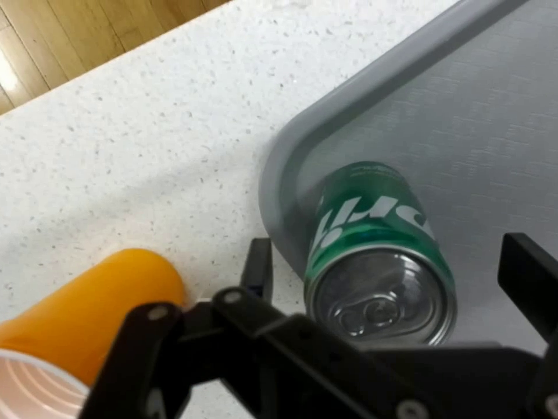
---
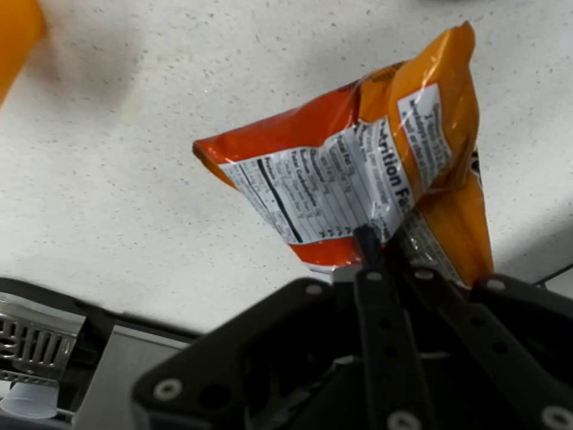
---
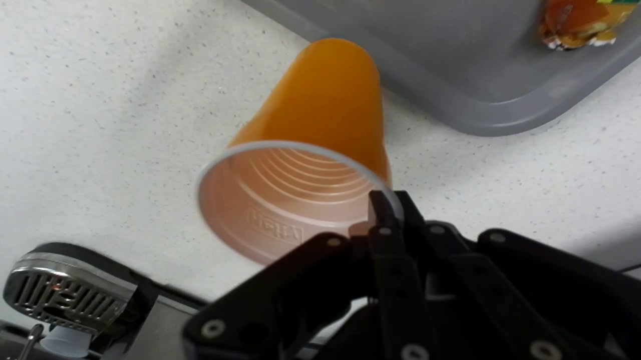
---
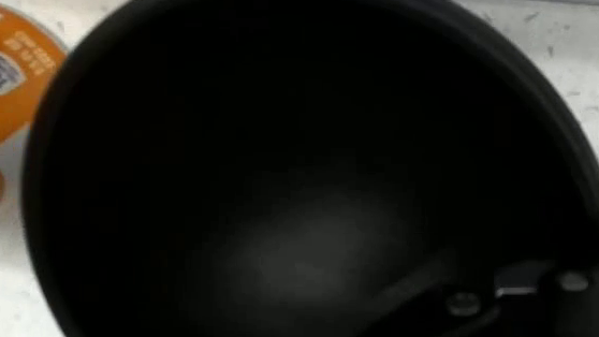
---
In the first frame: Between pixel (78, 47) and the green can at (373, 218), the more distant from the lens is pixel (78, 47).
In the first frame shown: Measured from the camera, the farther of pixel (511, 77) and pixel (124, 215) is pixel (124, 215).
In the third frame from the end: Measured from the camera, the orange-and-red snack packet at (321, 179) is 15cm away.
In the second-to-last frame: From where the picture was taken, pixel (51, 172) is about 37cm away.
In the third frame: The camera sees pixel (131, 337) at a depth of 53cm.
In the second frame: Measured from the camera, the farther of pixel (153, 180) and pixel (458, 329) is pixel (153, 180).
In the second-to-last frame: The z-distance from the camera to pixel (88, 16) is 25cm.
